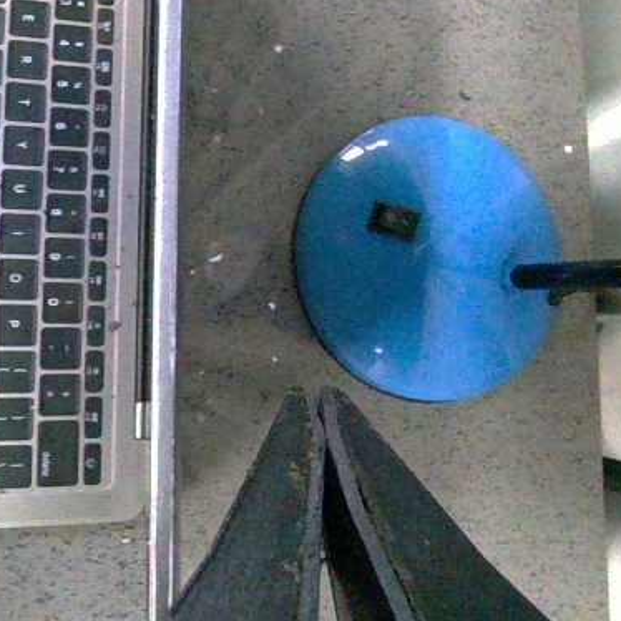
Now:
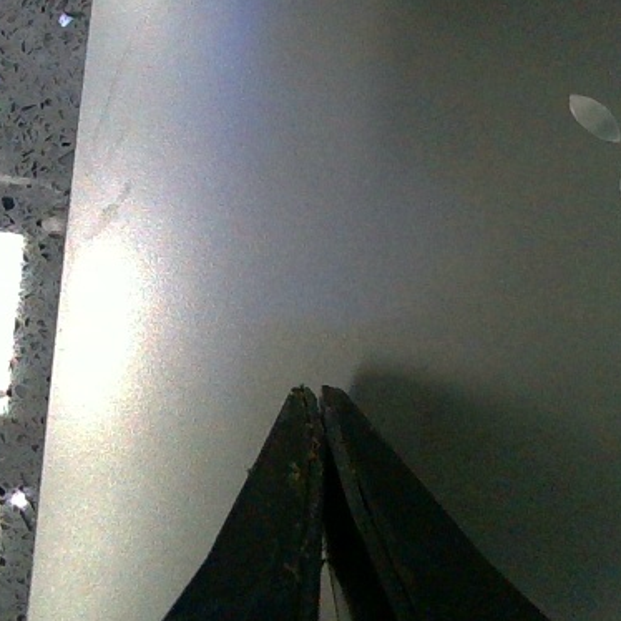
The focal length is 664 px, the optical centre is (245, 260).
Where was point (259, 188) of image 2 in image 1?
out of view
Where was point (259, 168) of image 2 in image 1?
out of view
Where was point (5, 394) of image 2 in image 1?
out of view
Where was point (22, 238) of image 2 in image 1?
out of view
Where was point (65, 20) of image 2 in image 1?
out of view
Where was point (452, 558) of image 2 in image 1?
on the gripper
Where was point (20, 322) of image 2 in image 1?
out of view
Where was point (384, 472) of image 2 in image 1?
on the gripper
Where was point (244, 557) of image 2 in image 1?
on the gripper
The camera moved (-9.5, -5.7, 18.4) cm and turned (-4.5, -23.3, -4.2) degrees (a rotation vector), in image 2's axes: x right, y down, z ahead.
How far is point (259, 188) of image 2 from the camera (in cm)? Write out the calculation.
Same point in image 1: out of view, so can't triangulate
Estimated depth ≈ 12.1 cm
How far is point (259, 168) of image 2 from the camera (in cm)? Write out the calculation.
Same point in image 1: out of view, so can't triangulate
Estimated depth ≈ 12.2 cm
